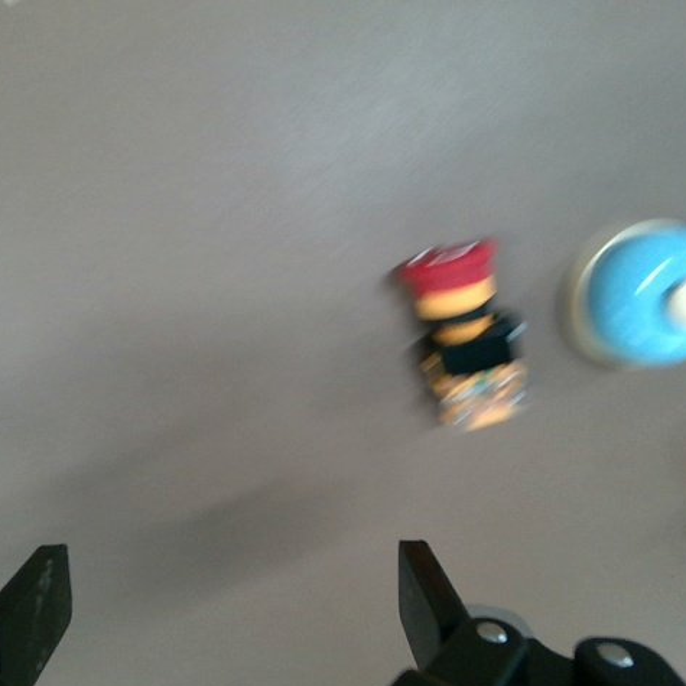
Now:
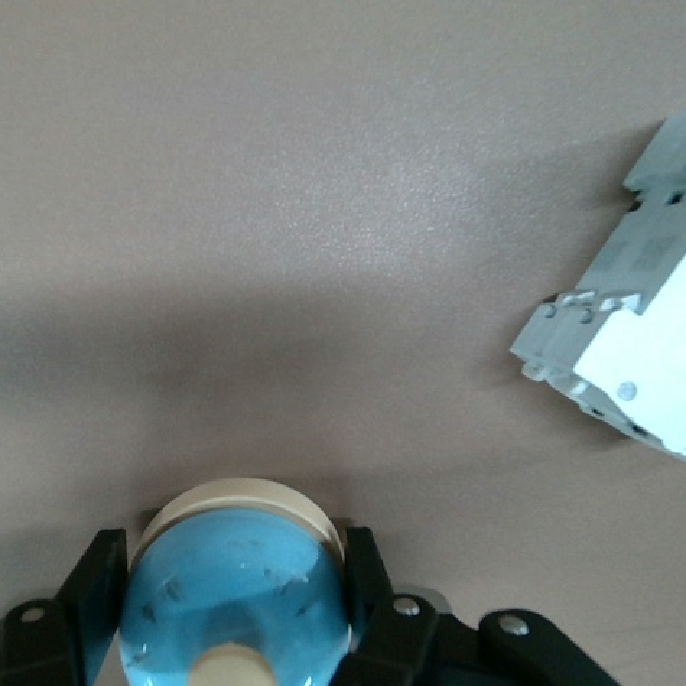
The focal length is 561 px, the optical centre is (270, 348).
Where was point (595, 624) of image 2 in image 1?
out of view
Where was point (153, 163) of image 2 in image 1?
out of view
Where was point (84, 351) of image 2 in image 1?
out of view
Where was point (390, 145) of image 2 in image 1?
out of view
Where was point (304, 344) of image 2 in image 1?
out of view
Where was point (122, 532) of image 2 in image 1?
on the gripper
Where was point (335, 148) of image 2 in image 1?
out of view
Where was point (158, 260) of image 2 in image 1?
out of view
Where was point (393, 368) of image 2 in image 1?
out of view
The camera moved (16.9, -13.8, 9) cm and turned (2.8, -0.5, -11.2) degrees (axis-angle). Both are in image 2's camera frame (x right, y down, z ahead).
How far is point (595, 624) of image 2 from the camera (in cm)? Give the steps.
Match in image 1: out of view, so can't triangulate
Depth by eye ≈ 16.0 cm
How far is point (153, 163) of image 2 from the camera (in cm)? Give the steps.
Match in image 1: out of view, so can't triangulate
Depth by eye ≈ 14.5 cm
